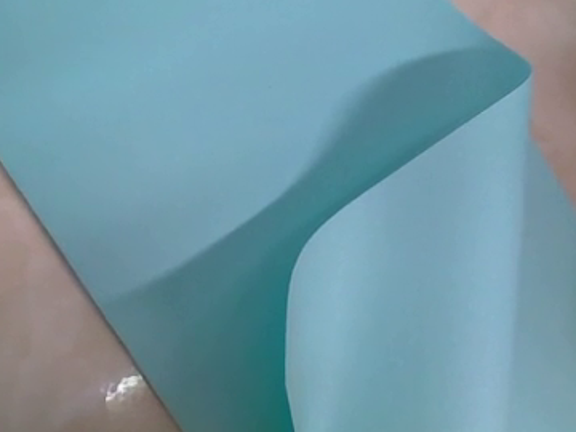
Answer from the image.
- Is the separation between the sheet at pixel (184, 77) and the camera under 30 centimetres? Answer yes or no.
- Yes
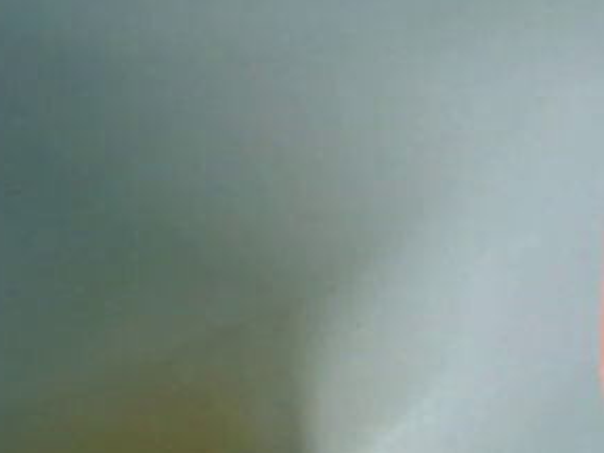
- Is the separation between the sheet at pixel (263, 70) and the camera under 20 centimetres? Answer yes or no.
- Yes
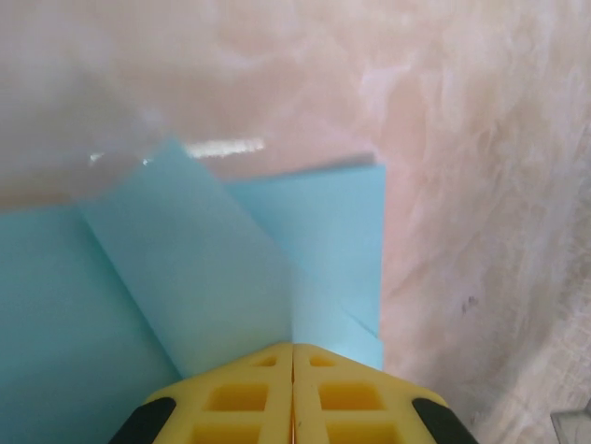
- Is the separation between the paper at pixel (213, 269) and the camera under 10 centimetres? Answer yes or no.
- Yes
